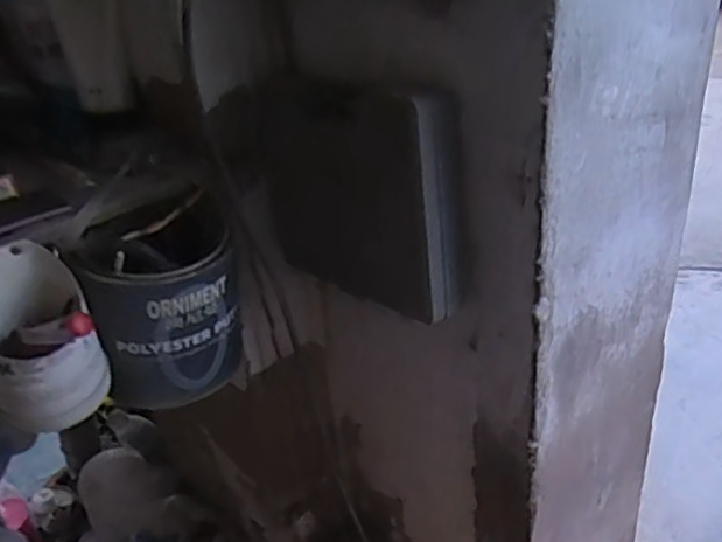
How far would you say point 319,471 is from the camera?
2.972 feet

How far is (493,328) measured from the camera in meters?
0.626

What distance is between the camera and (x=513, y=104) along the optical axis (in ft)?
1.649

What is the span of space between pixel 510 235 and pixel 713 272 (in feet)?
6.031

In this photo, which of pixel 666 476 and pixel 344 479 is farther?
pixel 666 476

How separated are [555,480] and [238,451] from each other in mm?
416

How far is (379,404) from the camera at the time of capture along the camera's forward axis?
826 mm

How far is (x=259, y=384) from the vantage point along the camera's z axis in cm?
89.0

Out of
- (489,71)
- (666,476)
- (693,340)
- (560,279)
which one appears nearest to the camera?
(489,71)

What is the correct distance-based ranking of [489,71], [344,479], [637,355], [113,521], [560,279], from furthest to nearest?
[113,521] → [344,479] → [637,355] → [560,279] → [489,71]

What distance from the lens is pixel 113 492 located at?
1.095 m

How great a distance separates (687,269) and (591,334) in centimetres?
170.7

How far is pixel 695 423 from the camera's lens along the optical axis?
1517mm

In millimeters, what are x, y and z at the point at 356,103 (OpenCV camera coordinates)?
(-4, -148, 604)

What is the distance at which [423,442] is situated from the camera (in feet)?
2.632

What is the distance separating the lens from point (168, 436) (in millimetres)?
1145

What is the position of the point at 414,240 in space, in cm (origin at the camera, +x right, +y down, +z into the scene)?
(4.5, -2.6, 56.8)

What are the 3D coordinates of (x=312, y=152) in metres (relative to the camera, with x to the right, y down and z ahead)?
(-0.047, -0.113, 0.653)

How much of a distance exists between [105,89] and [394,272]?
14.37 inches

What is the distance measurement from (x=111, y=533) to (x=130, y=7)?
79.6 centimetres

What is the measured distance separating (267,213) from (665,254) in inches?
16.36

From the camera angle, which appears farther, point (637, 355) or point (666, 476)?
point (666, 476)

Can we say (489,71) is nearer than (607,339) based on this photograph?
Yes
